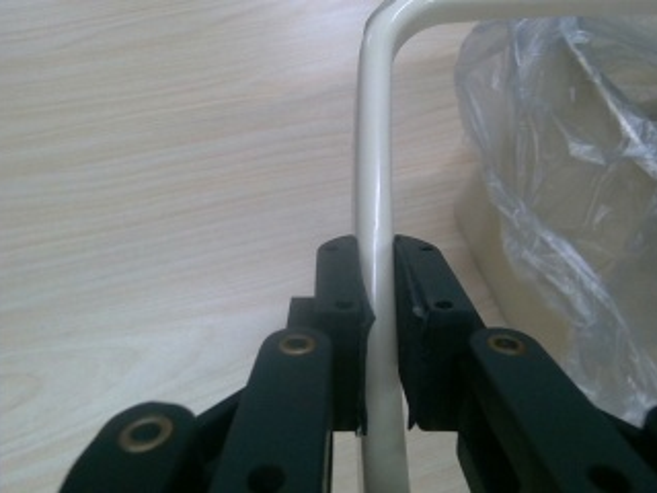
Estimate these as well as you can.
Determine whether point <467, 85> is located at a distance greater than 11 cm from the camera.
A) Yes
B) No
A
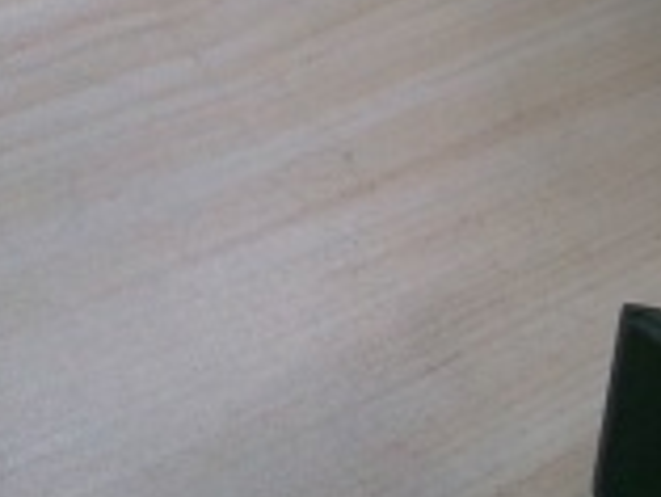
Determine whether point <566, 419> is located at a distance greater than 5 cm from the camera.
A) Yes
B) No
A
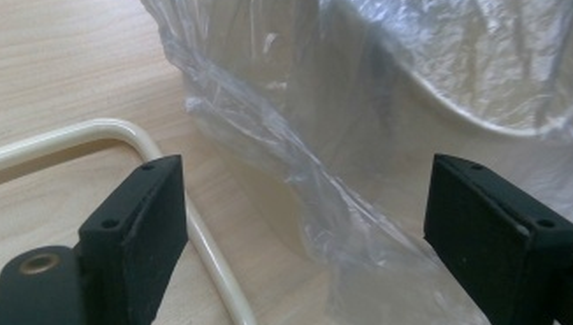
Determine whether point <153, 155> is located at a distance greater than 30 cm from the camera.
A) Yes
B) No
B
